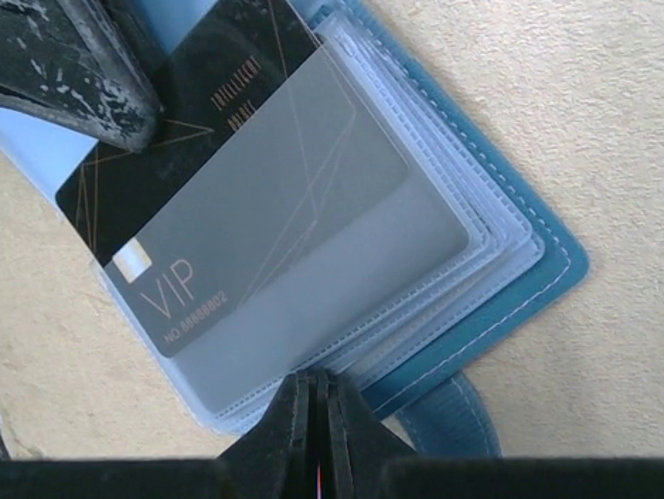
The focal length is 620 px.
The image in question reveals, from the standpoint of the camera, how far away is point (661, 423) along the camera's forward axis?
132 millimetres

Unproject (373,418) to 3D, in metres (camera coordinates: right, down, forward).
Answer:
(0.007, 0.029, 0.104)

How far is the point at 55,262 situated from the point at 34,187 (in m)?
0.024

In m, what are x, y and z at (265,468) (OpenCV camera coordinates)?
(-0.009, 0.029, 0.082)

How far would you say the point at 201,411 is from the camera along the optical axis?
0.529 ft

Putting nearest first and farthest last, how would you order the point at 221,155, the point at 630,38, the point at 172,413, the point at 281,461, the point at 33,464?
the point at 33,464 → the point at 281,461 → the point at 630,38 → the point at 221,155 → the point at 172,413

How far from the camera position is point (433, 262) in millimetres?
130

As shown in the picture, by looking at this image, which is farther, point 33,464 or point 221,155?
point 221,155

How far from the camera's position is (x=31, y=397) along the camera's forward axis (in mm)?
211

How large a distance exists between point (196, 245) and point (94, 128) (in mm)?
35

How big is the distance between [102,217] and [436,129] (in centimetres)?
8.6

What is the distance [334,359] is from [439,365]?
0.024 metres

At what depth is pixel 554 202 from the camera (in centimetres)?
13.0

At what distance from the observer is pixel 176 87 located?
0.139 metres

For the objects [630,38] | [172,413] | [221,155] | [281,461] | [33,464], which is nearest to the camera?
[33,464]

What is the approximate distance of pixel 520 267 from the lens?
13.0 cm

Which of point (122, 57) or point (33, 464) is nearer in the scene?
point (33, 464)

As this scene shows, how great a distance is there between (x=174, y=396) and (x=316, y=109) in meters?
0.102

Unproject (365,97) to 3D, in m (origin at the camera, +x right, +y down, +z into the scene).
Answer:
(0.007, -0.031, 0.126)

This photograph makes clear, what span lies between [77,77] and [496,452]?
12.7cm

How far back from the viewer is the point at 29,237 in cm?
19.4

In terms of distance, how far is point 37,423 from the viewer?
21.3 centimetres

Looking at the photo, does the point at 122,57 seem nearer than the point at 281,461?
No
